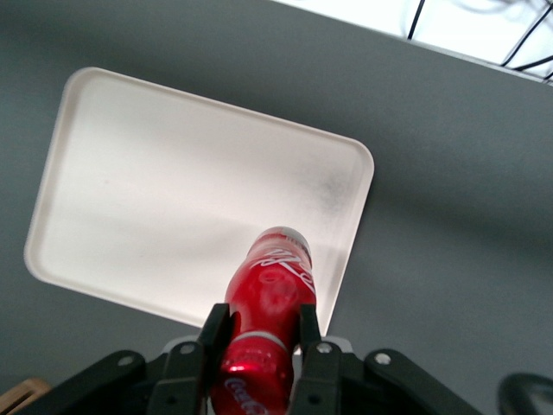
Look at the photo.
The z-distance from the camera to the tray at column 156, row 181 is 40.4cm.
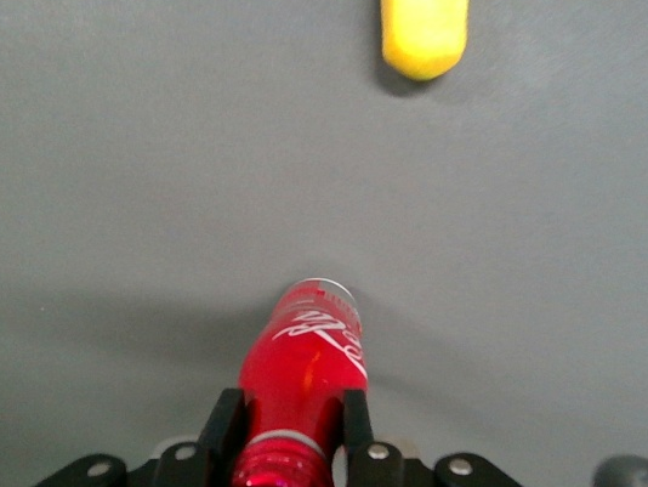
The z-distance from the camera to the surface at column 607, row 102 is 28.8cm.
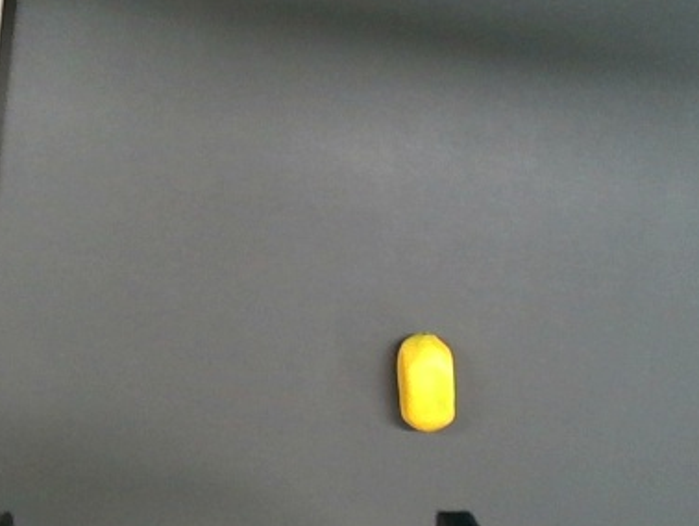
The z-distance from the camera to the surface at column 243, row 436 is 62.3cm.
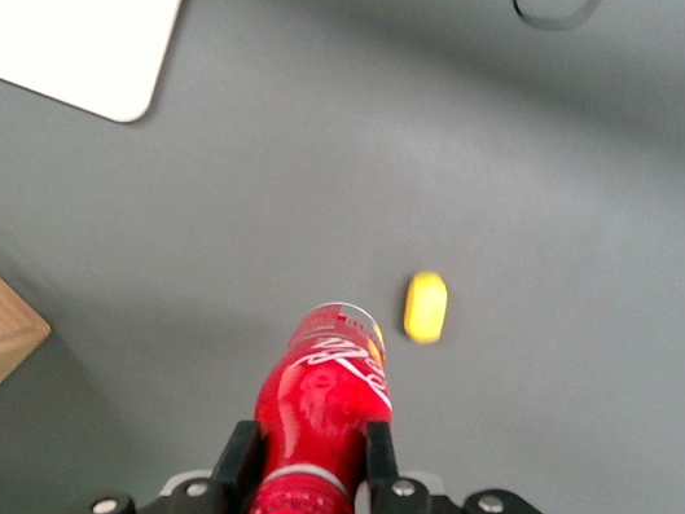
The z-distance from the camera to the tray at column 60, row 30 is 59.5cm.
